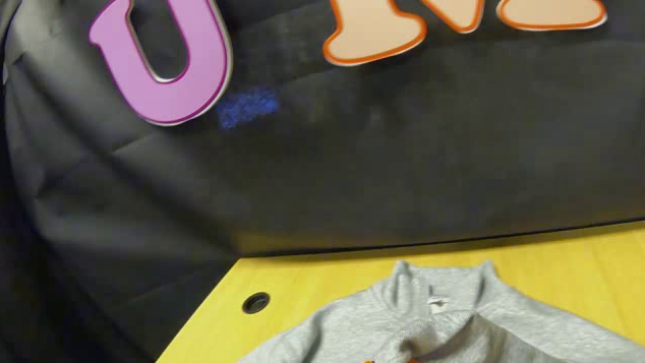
estimated 3D distance, the surface at (471,260) to the black cloth wall located at (450,149) = 7.7 inches
camera-to-black cloth wall located at (450,149) distance = 16.2 inches
the surface at (282,143) range from camera = 18.8 inches
